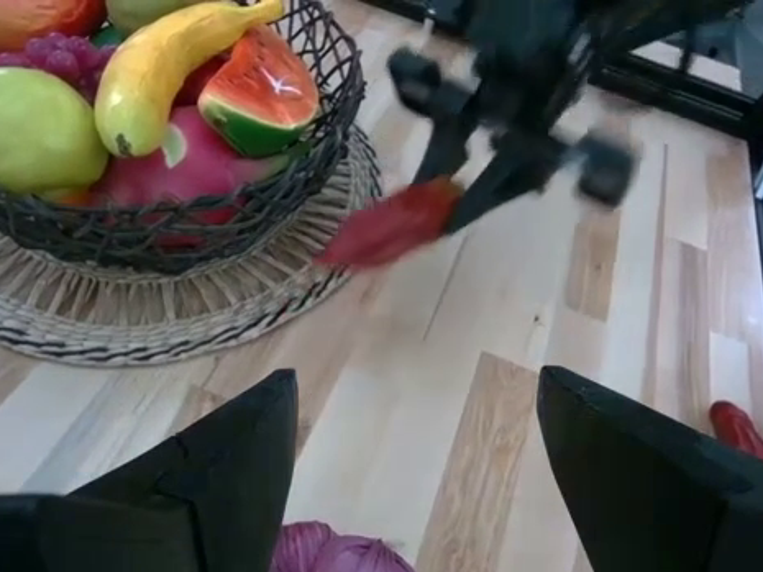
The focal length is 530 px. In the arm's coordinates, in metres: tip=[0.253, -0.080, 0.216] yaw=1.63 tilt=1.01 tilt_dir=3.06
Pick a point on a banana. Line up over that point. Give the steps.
Banana: pixel (169, 48)
Going straight down, the gripper lands at: (319, 557)
Error right in the picture ~ -0.114 m
Error up in the picture ~ 0.260 m
Picture right, in the arm's axes = (cos(yaw), sin(yaw)) = (cos(1.63), sin(1.63)) = (-0.059, 0.998)
Picture up, in the arm's axes = (-sin(yaw), cos(yaw)) = (-0.998, -0.059)
Move = error right * picture right + error up * picture up = -0.114 * (-0.059, 0.998) + 0.260 * (-0.998, -0.059) = (-0.253, -0.129) m
Goal = tip + move = (0.253, -0.080) + (-0.253, -0.129) = (0.000, -0.209) m
Length of the move = sqrt((-0.253)**2 + (-0.129)**2) = 0.284 m
Lined up before moving (within 0.02 m)? 0.284 >= 0.02, so no
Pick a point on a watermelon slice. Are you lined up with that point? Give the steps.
Watermelon slice: pixel (260, 97)
Going straight down, the gripper lands at: (319, 557)
Error right in the picture ~ -0.060 m
Error up in the picture ~ 0.260 m
Picture right, in the arm's axes = (cos(yaw), sin(yaw)) = (cos(1.63), sin(1.63)) = (-0.059, 0.998)
Picture up, in the arm's axes = (-sin(yaw), cos(yaw)) = (-0.998, -0.059)
Move = error right * picture right + error up * picture up = -0.060 * (-0.059, 0.998) + 0.260 * (-0.998, -0.059) = (-0.256, -0.075) m
Goal = tip + move = (0.253, -0.080) + (-0.256, -0.075) = (-0.003, -0.155) m
Length of the move = sqrt((-0.256)**2 + (-0.075)**2) = 0.267 m
Lined up (within 0.02 m)? 0.267 >= 0.02, so no
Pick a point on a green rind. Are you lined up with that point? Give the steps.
Green rind: pixel (256, 136)
Going straight down, the gripper lands at: (319, 557)
Error right in the picture ~ -0.058 m
Error up in the picture ~ 0.238 m
Picture right, in the arm's axes = (cos(yaw), sin(yaw)) = (cos(1.63), sin(1.63)) = (-0.059, 0.998)
Picture up, in the arm's axes = (-sin(yaw), cos(yaw)) = (-0.998, -0.059)
Move = error right * picture right + error up * picture up = -0.058 * (-0.059, 0.998) + 0.238 * (-0.998, -0.059) = (-0.234, -0.072) m
Goal = tip + move = (0.253, -0.080) + (-0.234, -0.072) = (0.019, -0.152) m
Length of the move = sqrt((-0.234)**2 + (-0.072)**2) = 0.245 m
Lined up (within 0.02 m)? 0.245 >= 0.02, so no
